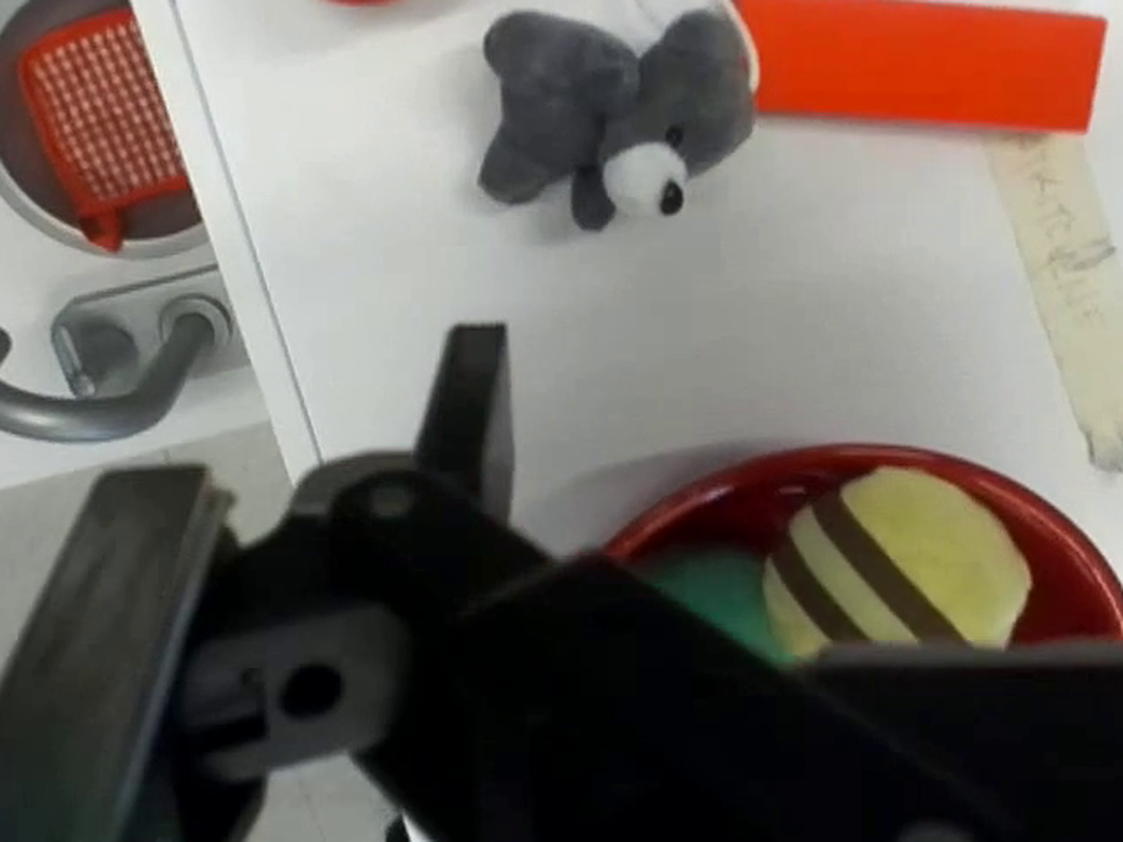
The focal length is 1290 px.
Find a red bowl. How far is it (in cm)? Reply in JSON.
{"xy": [1083, 556], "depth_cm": 31.2}
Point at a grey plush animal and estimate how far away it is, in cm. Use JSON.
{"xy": [566, 102], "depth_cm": 29.2}
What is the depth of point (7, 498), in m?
1.181
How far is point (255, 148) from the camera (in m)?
0.318
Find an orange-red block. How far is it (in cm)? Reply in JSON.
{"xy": [916, 62], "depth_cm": 31.4}
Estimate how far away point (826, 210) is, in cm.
33.7
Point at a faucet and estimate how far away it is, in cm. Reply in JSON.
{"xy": [74, 412], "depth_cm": 56.0}
